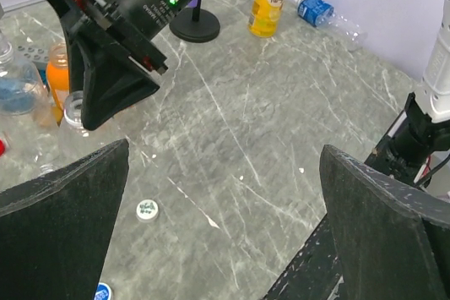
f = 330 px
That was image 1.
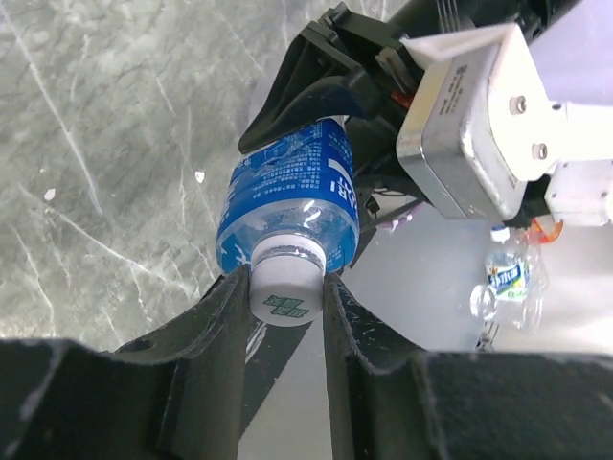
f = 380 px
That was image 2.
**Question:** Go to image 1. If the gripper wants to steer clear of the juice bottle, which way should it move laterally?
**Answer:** right

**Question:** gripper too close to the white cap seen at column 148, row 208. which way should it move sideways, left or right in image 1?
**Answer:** right

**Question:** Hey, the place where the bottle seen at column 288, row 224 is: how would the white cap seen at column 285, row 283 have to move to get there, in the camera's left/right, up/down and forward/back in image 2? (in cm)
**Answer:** 0 to the right, 2 up, 2 forward

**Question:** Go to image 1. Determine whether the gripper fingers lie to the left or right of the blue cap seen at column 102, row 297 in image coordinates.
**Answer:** right

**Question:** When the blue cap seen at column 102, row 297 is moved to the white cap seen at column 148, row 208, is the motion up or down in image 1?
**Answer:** up

